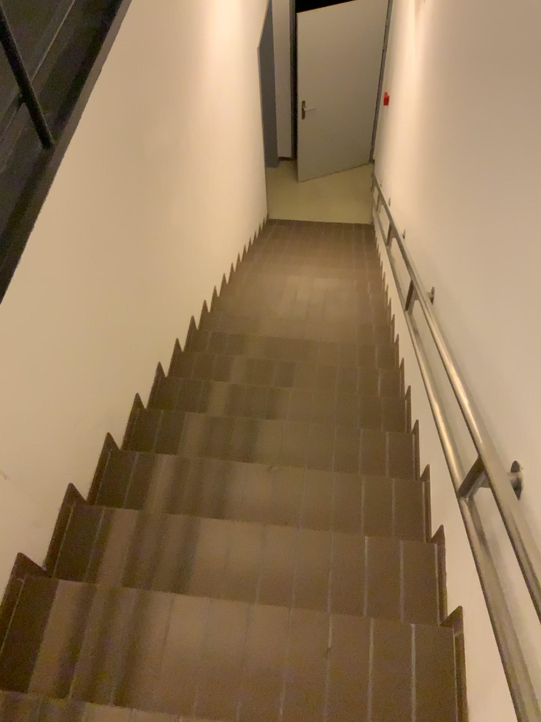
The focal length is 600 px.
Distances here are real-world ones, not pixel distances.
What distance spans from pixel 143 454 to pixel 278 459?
0.52 meters

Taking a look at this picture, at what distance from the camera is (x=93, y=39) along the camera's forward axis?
1.96 meters

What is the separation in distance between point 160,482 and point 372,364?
1409 millimetres

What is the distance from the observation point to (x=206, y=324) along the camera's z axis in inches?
143

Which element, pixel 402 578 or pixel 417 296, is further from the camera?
pixel 417 296

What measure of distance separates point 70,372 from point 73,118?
747mm

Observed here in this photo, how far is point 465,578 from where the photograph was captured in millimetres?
1464

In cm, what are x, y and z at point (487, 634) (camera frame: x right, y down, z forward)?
(48, 62, 134)

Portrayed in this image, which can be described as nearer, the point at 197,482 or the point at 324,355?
the point at 197,482

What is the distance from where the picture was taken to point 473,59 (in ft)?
6.08

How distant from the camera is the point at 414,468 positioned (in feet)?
7.39

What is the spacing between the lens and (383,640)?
1.55 m

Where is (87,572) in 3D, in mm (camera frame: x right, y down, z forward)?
(-544, 655, 1804)

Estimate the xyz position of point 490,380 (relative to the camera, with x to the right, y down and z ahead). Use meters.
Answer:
(0.53, 0.06, 1.43)

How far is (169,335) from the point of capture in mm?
3109

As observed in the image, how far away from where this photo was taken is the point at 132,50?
7.27 feet

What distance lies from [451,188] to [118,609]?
1.71 meters

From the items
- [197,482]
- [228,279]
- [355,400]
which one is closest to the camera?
[197,482]

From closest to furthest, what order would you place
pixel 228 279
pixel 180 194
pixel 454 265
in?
pixel 454 265 → pixel 180 194 → pixel 228 279

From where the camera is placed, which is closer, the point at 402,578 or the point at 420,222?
the point at 402,578

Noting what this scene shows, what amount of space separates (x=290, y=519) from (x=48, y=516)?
0.77m

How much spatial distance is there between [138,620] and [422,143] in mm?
2477

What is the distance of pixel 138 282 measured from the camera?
8.24 feet
